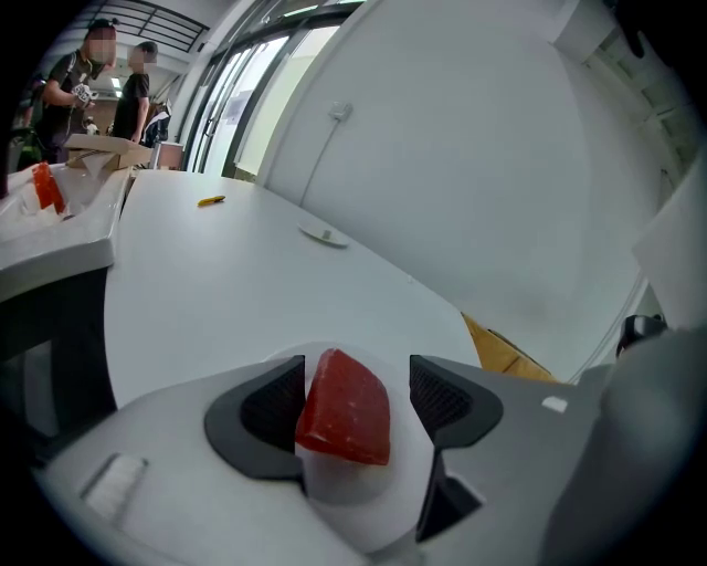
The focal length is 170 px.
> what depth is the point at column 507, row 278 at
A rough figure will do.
0.51 m
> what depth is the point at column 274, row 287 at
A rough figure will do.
0.19 m
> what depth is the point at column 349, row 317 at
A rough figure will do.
0.21 m
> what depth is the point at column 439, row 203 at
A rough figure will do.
0.55 m
